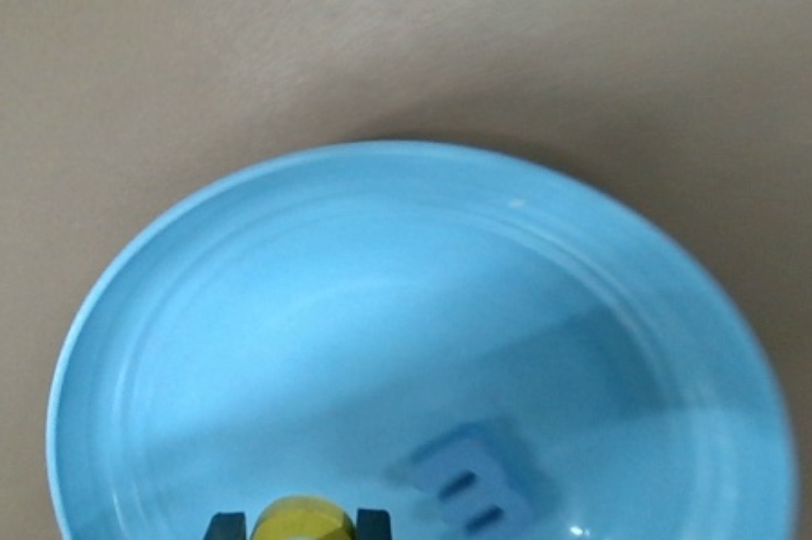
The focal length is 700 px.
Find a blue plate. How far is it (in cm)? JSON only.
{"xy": [349, 315], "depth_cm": 19.3}
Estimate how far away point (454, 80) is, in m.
0.177
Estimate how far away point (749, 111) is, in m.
0.171
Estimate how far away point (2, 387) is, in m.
0.223
